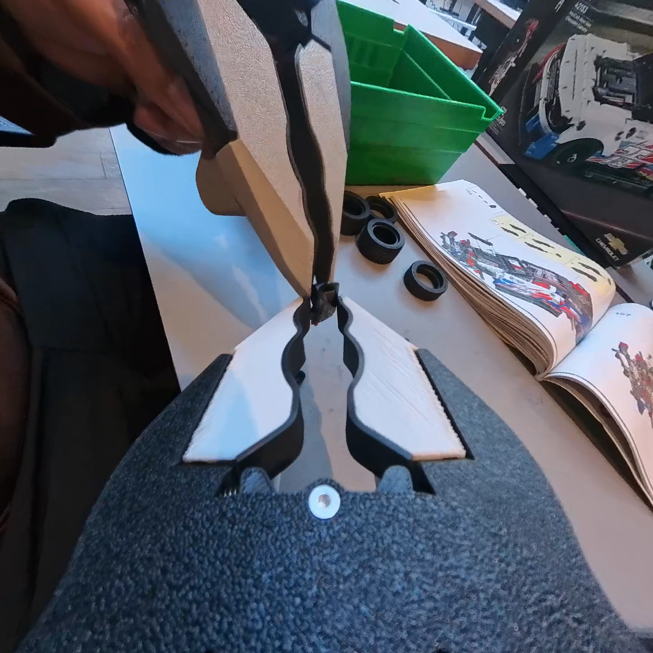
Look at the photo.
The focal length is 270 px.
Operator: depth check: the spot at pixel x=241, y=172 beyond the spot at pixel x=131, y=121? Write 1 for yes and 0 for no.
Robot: 0
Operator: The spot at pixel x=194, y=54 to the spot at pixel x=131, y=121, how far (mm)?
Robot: 110
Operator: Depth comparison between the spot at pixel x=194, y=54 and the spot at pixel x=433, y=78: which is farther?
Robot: spot at pixel x=433, y=78
